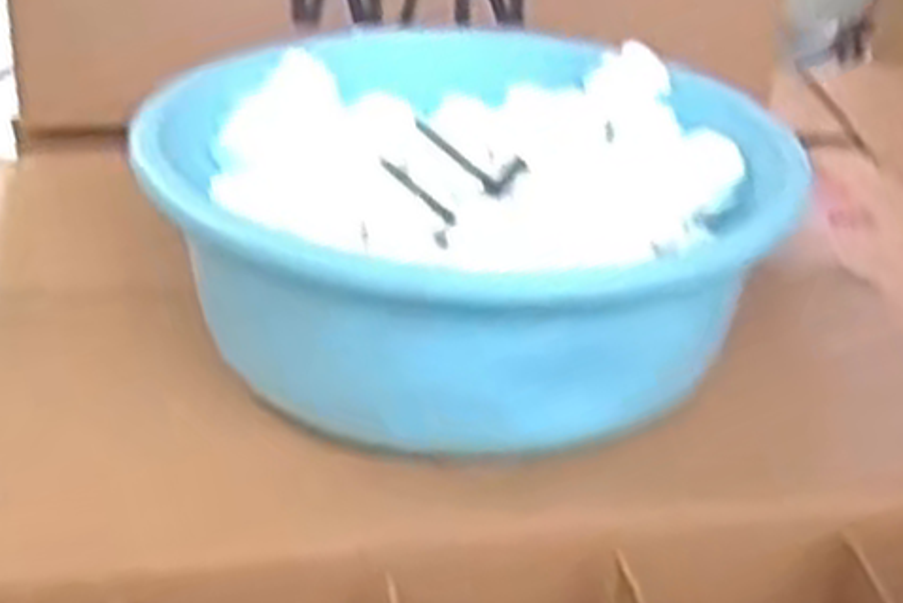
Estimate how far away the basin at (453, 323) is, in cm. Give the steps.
Edge pixels: (136, 178), (814, 183)
True size ~ 40.1 cm
Size in the image = sqrt((814 - 136)**2 + (183 - 178)**2) = 678 px
Focal length ~ 1520 px
Depth = focal length * true size / size in the image = 1520 * 40.1 / 678 = 89.9 cm
